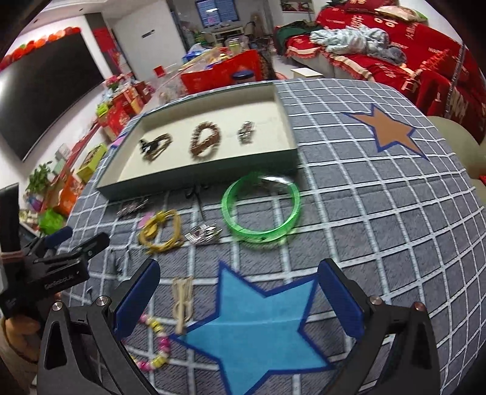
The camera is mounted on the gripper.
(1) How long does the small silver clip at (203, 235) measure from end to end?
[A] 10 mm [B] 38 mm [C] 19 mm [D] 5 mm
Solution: [B]
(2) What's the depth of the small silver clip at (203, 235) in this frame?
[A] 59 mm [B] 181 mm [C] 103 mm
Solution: [B]
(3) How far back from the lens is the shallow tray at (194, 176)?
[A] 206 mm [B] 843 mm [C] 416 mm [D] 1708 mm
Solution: [A]
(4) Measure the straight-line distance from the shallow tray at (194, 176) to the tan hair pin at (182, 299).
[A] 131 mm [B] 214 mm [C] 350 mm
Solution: [A]
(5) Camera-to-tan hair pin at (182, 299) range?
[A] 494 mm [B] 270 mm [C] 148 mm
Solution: [C]
